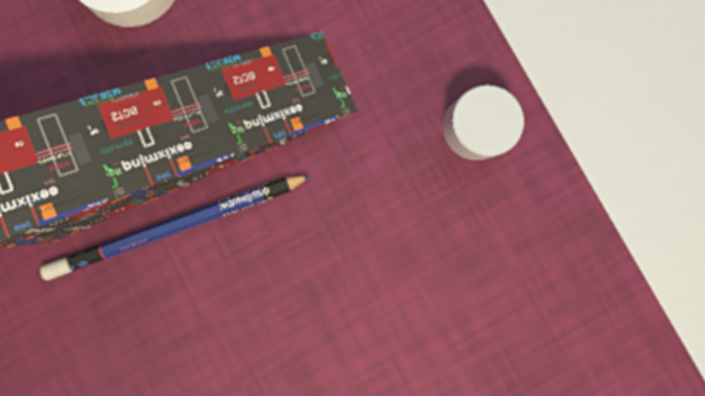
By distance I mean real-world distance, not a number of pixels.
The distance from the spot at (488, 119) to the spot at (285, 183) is 106 mm.
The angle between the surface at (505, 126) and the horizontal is 0°.
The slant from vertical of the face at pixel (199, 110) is 62°.
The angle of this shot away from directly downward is 3°.
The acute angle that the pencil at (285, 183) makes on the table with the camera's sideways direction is 20°.
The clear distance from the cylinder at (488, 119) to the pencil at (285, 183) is 74 mm.
